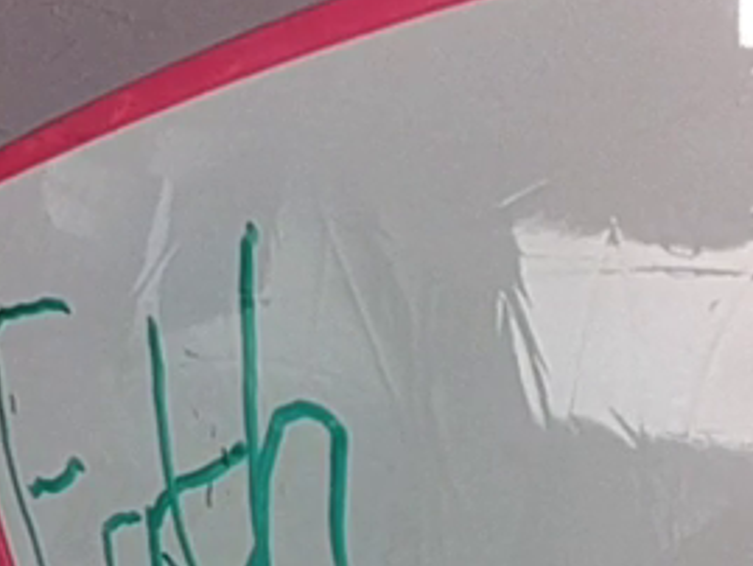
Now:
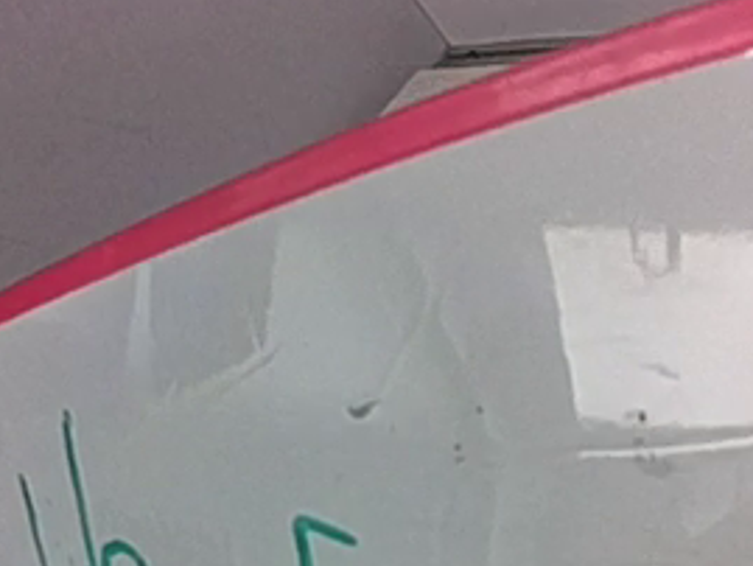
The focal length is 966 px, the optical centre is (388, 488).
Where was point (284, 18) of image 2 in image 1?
out of view
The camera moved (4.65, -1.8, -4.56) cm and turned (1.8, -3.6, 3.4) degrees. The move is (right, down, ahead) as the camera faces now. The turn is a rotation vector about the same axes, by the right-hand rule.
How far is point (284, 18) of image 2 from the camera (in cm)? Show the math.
In image 1: out of view, so can't triangulate
Estimated depth ≈ 65.9 cm
